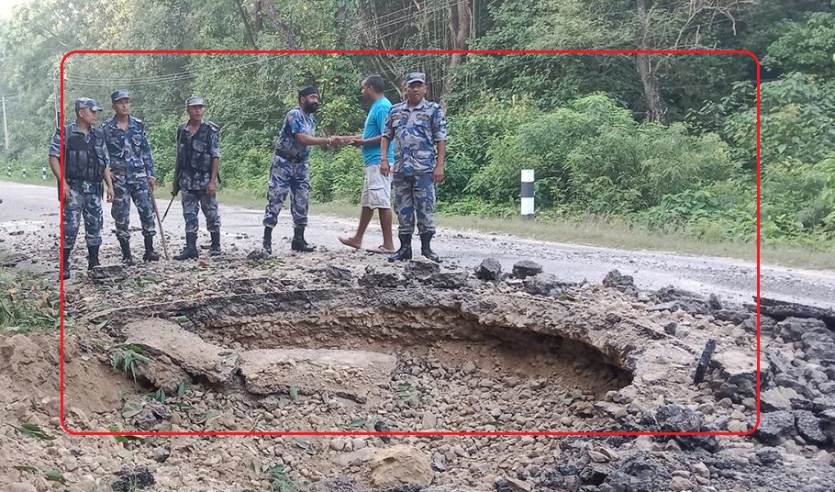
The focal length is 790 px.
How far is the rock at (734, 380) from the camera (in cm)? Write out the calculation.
Edges: (736, 351), (736, 402)
Physical size: about 27.2 cm
Size in pixels = 402 - 351 = 51 px
Depth = focal length * physical size / size in pixels = 790 * 27.2 / 51 = 421.3 cm
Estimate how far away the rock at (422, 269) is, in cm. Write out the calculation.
Edges: (404, 270), (441, 270)
Physical size: about 30.5 cm
Size in pixels = 441 - 404 = 37 px
Depth = focal length * physical size / size in pixels = 790 * 30.5 / 37 = 651.2 cm
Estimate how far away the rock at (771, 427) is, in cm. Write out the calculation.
Edges: (757, 428), (794, 428)
Physical size: about 17.8 cm
Size in pixels = 794 - 757 = 37 px
Depth = focal length * physical size / size in pixels = 790 * 17.8 / 37 = 380.1 cm
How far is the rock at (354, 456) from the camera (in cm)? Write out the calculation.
Edges: (337, 462), (376, 451)
Physical size: about 21.4 cm
Size in pixels = sqrt((376 - 337)^2 + (462 - 451)^2) = 41 px
Depth = focal length * physical size / size in pixels = 790 * 21.4 / 41 = 412.3 cm
